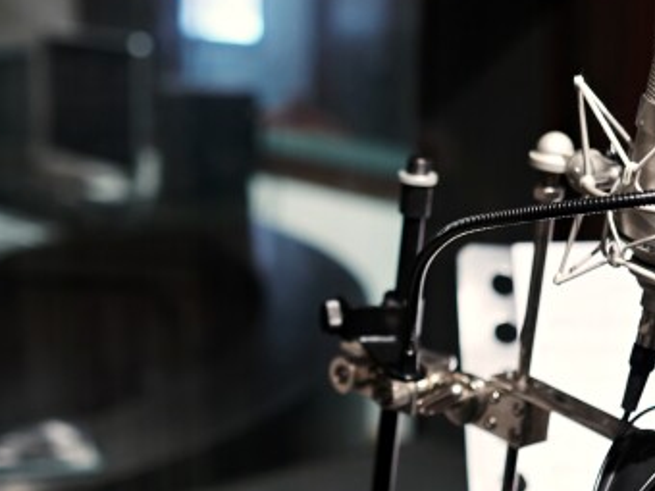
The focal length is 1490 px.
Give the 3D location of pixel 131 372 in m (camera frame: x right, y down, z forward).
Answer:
(-0.34, 0.22, 2.58)

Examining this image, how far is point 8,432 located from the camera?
2558mm

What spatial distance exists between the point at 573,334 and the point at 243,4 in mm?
1146

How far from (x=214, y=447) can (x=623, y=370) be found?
1.22 m

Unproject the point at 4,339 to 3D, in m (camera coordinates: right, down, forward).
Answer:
(-0.60, 0.18, 2.78)

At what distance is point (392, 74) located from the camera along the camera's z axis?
2.20 m

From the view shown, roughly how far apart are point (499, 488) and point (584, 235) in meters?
0.26

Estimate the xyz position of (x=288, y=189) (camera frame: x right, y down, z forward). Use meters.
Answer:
(-0.06, -0.09, 2.36)

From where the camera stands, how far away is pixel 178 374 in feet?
8.34

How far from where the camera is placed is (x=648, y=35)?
1994 mm

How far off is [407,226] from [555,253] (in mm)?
153

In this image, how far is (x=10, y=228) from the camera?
9.53ft

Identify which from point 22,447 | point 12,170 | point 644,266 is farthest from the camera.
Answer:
point 12,170

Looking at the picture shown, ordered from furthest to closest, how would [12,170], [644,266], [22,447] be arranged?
1. [12,170]
2. [22,447]
3. [644,266]

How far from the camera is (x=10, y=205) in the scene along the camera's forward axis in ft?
9.82

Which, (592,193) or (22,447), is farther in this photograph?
(22,447)

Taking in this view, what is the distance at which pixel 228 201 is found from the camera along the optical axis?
8.05ft

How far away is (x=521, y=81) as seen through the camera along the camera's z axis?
2080 millimetres

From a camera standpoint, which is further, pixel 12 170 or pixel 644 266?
pixel 12 170

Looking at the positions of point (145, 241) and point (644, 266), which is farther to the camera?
point (145, 241)

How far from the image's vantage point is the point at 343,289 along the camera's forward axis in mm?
2114

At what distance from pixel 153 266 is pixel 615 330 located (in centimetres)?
156

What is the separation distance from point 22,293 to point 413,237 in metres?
1.84
